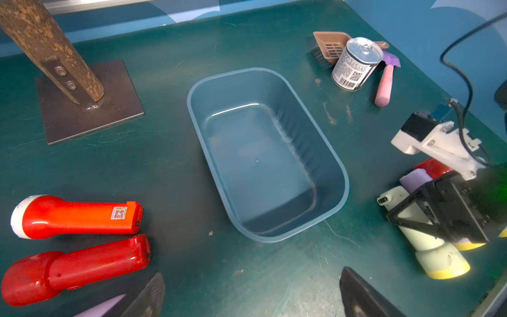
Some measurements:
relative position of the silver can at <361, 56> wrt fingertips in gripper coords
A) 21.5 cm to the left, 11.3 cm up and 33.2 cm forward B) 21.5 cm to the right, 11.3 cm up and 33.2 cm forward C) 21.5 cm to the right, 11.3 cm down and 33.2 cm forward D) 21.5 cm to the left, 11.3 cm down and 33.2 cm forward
B
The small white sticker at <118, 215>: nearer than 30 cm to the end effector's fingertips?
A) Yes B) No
A
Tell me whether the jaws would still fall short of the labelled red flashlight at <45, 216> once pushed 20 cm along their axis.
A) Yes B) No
B
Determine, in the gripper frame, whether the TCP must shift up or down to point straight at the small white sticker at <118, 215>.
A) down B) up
A
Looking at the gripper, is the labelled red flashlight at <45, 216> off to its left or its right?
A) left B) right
A
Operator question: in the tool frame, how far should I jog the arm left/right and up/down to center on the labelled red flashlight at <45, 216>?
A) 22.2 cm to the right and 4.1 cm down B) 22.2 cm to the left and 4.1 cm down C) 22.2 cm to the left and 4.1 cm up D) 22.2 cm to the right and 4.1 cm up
B
